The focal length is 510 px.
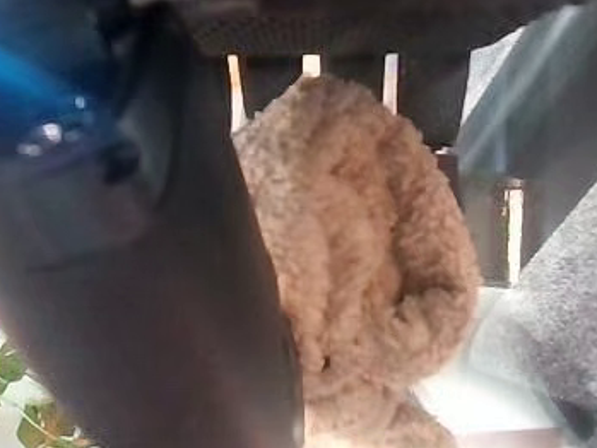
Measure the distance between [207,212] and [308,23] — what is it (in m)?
0.027

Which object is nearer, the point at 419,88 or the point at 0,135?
the point at 0,135

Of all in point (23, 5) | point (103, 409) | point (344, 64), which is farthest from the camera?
point (344, 64)

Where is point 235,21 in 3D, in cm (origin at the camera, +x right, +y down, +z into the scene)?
(-0.8, -2.5, 6.2)

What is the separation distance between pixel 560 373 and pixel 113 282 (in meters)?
0.665

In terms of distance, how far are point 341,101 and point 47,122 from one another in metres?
0.054

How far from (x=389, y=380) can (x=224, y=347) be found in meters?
0.032

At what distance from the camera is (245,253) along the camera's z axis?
0.075 meters

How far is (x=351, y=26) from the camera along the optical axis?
0.066m

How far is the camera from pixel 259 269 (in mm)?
78

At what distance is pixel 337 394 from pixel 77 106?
0.065 metres

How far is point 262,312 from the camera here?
0.080 metres

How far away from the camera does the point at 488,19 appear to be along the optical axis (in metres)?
0.064

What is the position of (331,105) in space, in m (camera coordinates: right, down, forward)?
(0.006, -0.022, 0.092)

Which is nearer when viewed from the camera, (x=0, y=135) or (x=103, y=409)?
(x=0, y=135)

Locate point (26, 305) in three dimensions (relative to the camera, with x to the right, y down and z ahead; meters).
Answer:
(-0.033, 0.010, 0.064)

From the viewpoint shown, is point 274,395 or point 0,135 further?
point 274,395

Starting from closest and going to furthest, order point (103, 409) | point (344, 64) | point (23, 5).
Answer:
point (23, 5)
point (103, 409)
point (344, 64)

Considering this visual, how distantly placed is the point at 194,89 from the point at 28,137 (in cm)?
1.9

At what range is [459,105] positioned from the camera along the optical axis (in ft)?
0.368

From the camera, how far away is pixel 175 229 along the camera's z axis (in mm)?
63

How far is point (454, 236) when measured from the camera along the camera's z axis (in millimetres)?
90

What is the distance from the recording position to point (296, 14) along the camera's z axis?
61mm
